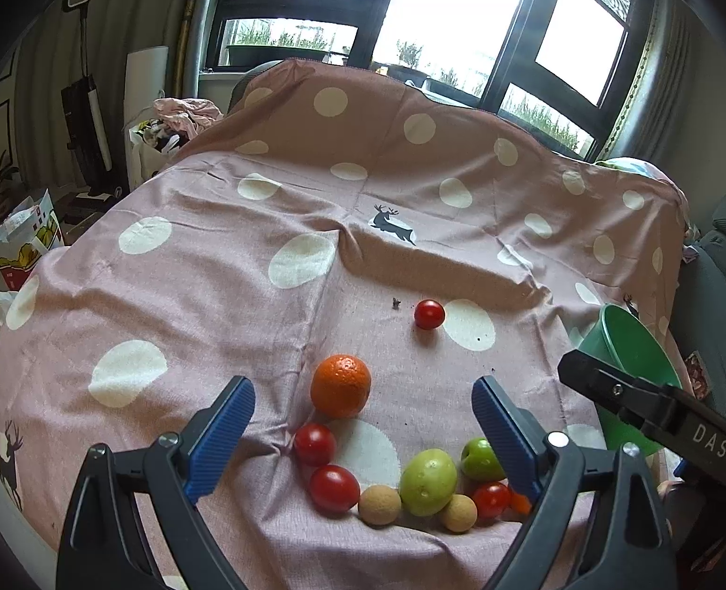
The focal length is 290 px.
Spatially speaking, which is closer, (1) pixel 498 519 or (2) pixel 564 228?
(1) pixel 498 519

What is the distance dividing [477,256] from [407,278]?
14.3 cm

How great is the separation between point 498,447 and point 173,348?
0.219 m

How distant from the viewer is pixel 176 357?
0.598 ft

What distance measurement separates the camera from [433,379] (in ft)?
0.756

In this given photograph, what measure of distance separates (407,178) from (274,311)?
379 millimetres

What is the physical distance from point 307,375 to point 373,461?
74 mm

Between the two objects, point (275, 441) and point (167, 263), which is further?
point (167, 263)

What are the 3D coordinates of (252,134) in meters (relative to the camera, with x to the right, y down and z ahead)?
(-0.224, -0.326, 0.491)

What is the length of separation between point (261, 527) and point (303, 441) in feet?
0.187

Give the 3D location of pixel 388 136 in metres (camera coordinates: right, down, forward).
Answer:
(0.049, -0.312, 0.509)

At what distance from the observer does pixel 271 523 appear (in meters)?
0.105

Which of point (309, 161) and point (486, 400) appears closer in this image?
point (486, 400)

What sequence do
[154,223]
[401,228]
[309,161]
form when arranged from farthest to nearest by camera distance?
[309,161] → [401,228] → [154,223]

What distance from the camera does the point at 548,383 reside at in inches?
9.21

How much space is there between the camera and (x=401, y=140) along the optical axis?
1.677ft

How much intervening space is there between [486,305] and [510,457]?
267 millimetres

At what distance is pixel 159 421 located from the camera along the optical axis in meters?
0.134

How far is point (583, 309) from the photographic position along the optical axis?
33.9cm

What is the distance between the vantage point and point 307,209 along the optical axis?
0.345m

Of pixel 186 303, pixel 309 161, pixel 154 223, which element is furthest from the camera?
pixel 309 161

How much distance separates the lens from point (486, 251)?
40.6 cm

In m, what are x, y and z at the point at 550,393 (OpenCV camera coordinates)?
(0.181, 0.094, 0.225)
